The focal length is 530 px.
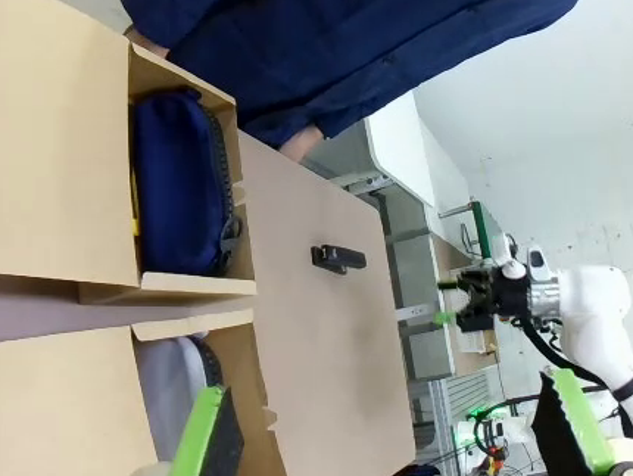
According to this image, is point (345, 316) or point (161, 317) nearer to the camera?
point (161, 317)

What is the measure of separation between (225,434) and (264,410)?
1.544ft

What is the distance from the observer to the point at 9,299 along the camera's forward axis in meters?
0.405

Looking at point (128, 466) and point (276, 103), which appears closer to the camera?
point (128, 466)

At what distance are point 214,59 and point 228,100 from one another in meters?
0.188

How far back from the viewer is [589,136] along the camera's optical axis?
3.315 meters

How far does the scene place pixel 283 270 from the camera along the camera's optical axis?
82.3 cm

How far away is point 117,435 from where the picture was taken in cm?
36.9

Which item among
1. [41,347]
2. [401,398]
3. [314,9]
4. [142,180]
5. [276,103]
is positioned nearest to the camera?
[41,347]

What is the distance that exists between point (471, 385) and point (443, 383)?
415mm

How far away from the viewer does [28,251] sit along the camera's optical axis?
0.343 m

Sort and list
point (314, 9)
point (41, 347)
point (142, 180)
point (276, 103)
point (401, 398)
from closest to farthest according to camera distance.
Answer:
point (41, 347), point (142, 180), point (314, 9), point (276, 103), point (401, 398)

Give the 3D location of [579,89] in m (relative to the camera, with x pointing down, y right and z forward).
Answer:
(-0.934, 1.601, 2.928)

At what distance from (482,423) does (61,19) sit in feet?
6.845

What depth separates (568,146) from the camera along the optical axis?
3.372 meters

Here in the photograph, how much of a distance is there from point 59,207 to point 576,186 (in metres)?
3.537

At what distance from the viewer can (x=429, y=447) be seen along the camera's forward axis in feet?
6.670

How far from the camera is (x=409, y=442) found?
1105 mm

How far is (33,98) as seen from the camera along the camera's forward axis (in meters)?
0.368

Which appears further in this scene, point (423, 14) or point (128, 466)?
point (423, 14)

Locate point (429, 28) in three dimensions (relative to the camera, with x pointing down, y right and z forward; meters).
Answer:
(-0.301, 0.157, 0.714)

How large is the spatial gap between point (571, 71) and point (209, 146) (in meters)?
2.887

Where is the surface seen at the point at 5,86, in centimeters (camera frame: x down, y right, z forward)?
(-11.4, -23.6, 34.5)
